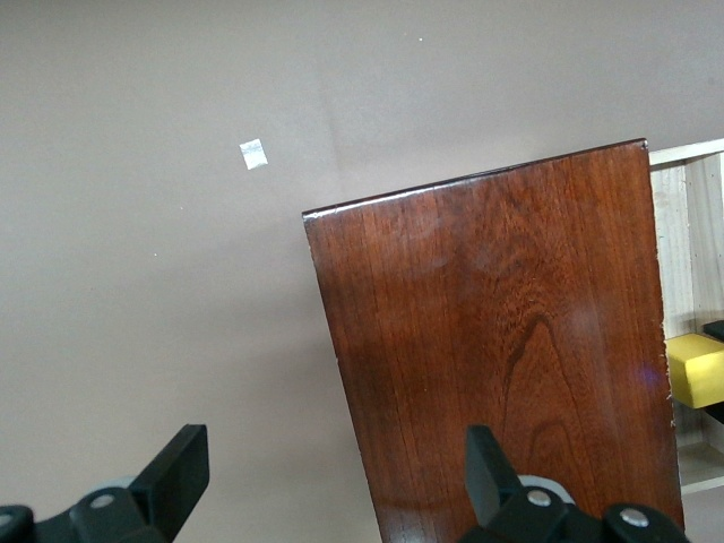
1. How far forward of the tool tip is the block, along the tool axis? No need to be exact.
228 mm.
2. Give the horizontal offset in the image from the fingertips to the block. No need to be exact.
Right: 311 mm.
